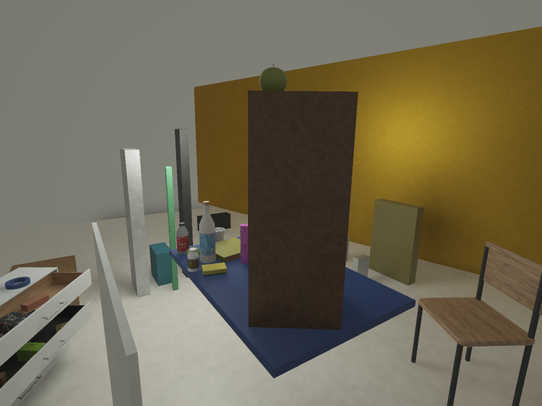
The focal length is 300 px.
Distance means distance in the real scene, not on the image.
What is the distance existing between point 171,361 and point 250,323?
4.454ft

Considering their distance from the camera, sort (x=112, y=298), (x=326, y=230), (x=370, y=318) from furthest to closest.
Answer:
(x=370, y=318), (x=326, y=230), (x=112, y=298)

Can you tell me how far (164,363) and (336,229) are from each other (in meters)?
1.710

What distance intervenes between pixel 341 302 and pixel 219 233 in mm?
928

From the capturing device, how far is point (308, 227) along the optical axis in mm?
897

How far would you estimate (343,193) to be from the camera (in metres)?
0.873

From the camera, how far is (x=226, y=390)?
1.771 meters

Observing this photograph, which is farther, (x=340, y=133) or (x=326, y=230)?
(x=326, y=230)

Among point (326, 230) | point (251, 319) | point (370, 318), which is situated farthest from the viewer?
point (370, 318)

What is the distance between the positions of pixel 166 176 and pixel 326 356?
1948 mm

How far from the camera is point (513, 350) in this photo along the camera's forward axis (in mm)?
2139

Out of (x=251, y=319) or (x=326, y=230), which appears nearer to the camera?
(x=326, y=230)

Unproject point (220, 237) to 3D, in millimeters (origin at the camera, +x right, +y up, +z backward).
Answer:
(-290, -197, -1716)

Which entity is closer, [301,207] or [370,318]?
[301,207]

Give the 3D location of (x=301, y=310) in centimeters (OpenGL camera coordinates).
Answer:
(9.7, -34.4, -95.7)

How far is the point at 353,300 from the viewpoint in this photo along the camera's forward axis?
3.751 ft

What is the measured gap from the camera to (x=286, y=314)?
37.87 inches

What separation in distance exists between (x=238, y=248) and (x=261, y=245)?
27.19 inches

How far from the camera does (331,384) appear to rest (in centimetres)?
182.2

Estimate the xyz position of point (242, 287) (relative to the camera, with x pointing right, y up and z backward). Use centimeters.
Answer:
(-11.8, -35.0, -122.9)

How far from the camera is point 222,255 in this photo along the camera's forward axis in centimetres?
148.7

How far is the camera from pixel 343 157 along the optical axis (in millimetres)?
850

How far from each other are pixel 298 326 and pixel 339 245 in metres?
0.302
